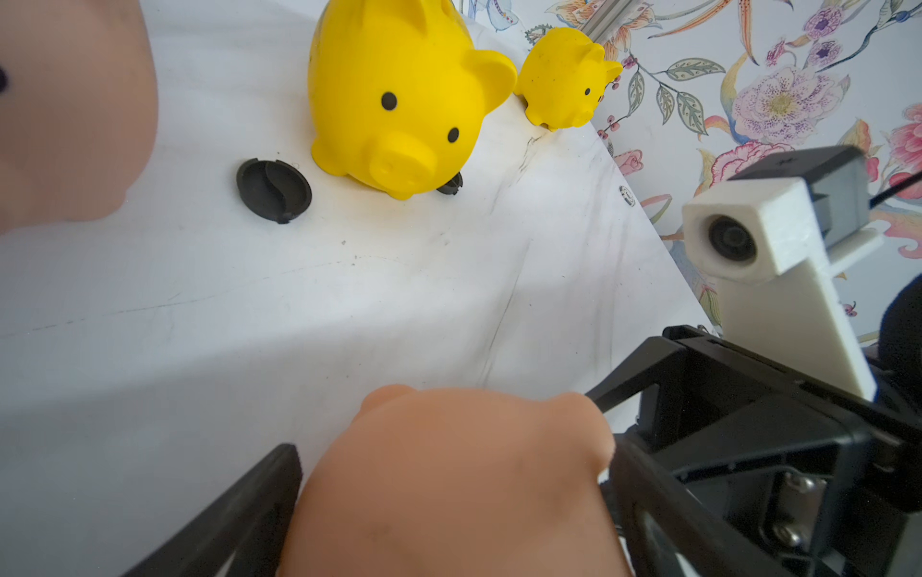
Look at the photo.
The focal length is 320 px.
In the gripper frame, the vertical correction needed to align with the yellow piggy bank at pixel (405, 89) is 95 millimeters up.
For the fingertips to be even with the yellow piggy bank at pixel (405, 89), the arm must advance 109 millimeters.
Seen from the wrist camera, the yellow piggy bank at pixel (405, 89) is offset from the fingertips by 24 millimeters left.
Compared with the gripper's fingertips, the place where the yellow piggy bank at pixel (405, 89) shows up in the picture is higher.
